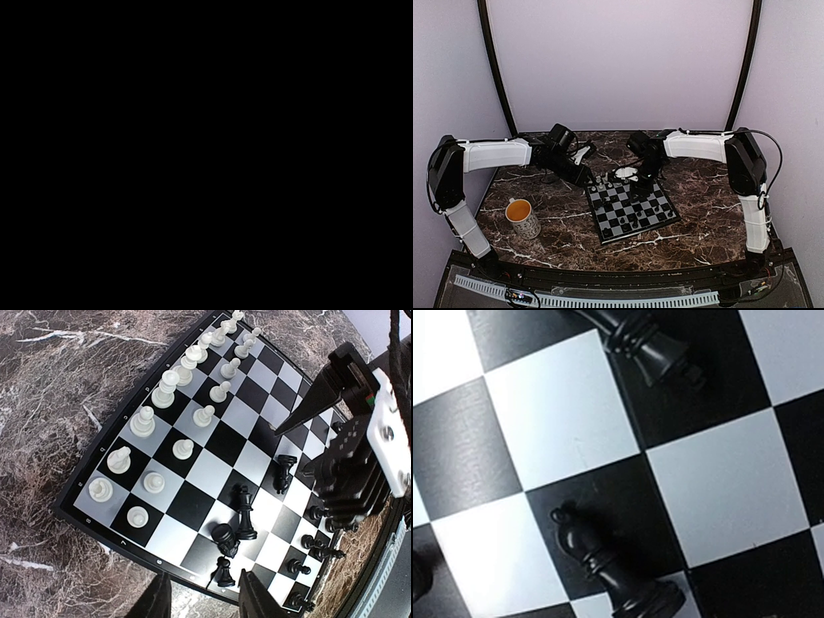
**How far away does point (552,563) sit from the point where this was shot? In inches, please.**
4.6

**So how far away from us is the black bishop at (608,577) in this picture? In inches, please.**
4.2

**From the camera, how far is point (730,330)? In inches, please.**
4.0

